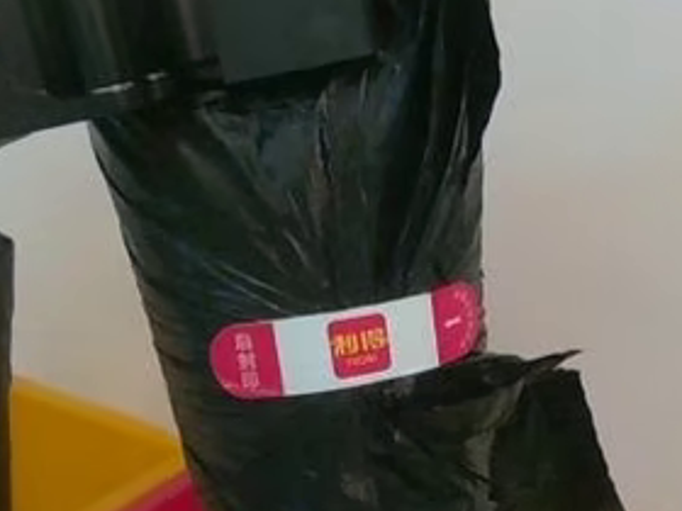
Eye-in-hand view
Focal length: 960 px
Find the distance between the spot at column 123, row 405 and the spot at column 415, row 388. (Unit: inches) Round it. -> 17 in
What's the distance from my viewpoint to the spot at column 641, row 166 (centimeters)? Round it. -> 40 cm
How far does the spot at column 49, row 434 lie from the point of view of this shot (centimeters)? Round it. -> 47 cm
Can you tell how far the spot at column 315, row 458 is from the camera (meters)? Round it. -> 0.12 m
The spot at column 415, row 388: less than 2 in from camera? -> no
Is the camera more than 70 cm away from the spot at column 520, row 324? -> no
